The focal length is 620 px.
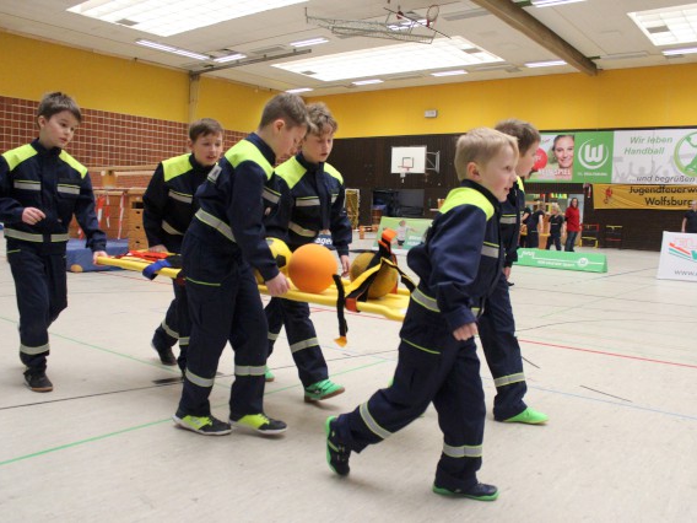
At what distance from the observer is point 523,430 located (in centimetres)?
345

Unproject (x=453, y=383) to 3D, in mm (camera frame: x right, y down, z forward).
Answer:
(441, 514, 2601)

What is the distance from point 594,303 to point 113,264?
656 centimetres

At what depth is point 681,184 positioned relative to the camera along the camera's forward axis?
20.9 meters

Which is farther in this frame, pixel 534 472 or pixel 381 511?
pixel 534 472

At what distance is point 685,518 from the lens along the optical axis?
244cm

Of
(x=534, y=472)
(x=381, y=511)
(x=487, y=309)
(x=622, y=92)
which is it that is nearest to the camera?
(x=381, y=511)

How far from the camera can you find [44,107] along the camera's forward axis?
3854mm

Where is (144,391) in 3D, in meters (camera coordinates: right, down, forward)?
(-1.28, 0.81, 3.87)

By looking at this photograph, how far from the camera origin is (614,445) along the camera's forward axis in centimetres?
323

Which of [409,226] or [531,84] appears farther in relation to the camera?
[531,84]

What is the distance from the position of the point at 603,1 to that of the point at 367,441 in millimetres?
15655

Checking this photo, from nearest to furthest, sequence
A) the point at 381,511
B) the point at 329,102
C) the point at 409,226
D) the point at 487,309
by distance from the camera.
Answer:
the point at 381,511 < the point at 487,309 < the point at 409,226 < the point at 329,102

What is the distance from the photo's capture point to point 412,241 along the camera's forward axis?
1721 centimetres

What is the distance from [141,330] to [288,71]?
1998 cm

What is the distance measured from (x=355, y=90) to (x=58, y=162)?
24140mm

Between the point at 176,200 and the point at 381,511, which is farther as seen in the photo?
the point at 176,200

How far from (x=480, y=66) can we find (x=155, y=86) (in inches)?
471

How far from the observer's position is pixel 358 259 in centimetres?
381

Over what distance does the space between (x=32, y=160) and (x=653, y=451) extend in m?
3.96

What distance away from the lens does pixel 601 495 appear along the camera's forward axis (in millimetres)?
2627

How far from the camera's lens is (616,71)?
21944 mm

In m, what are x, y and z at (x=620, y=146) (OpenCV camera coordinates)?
(9.56, -4.04, 21.77)
